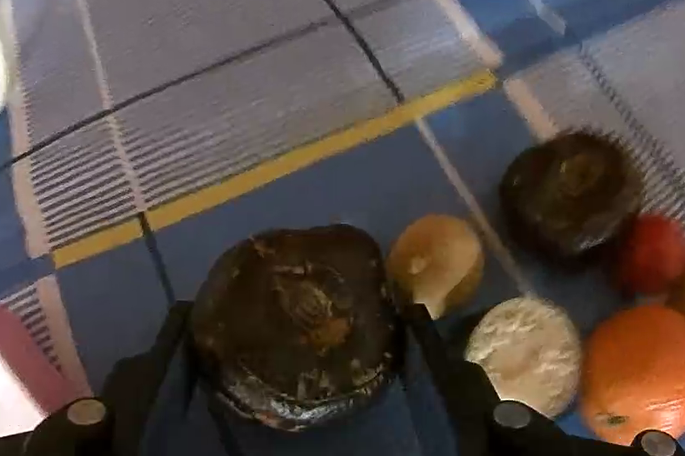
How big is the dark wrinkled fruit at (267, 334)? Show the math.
Real size: about 4.5 cm
Opposite edges: (197, 352), (392, 303)
Size in the image = sqrt((392 - 197)^2 + (352 - 303)^2) = 201 px
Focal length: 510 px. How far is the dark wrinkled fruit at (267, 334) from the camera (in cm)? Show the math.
Depth = focal length * real size / size in the image = 510 * 4.5 / 201 = 11.4 cm
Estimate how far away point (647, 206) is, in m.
0.14
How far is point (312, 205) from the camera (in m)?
0.15
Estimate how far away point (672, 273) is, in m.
0.12
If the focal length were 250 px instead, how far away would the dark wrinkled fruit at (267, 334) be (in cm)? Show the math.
Depth = focal length * real size / size in the image = 250 * 4.5 / 201 = 5.6 cm
